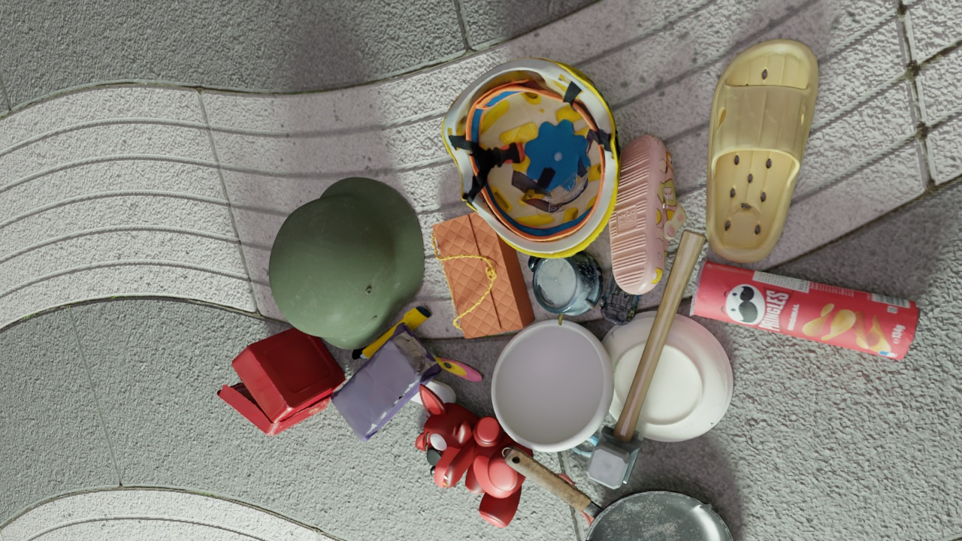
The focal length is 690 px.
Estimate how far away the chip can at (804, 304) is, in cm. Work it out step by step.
Opposite edges: (697, 284), (915, 332)
Real size across the line of sight ≈ 26.0 cm
Size in the image = sqrt((915 - 697)^2 + (332 - 284)^2) = 223 px
Distance = focal length * real size / size in the image = 690 * 26.0 / 223 = 80.4 cm
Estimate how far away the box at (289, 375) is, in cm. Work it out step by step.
Opposite edges: (318, 338), (251, 422)
Real size across the line of sight ≈ 17.3 cm
Size in the image = sqrt((318 - 251)^2 + (422 - 338)^2) = 107 px
Distance = focal length * real size / size in the image = 690 * 17.3 / 107 = 111.6 cm
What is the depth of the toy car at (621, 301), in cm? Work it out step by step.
Opposite edges: (610, 274), (622, 325)
Real size across the line of sight ≈ 6.9 cm
Size in the image = sqrt((622 - 610)^2 + (325 - 274)^2) = 52 px
Distance = focal length * real size / size in the image = 690 * 6.9 / 52 = 91.6 cm
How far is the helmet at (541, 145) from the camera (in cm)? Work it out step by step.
Opposite edges: (535, 58), (535, 257)
Real size across the line of sight ≈ 25.0 cm
Size in the image = 257 - 58 = 199 px
Distance = focal length * real size / size in the image = 690 * 25.0 / 199 = 86.7 cm
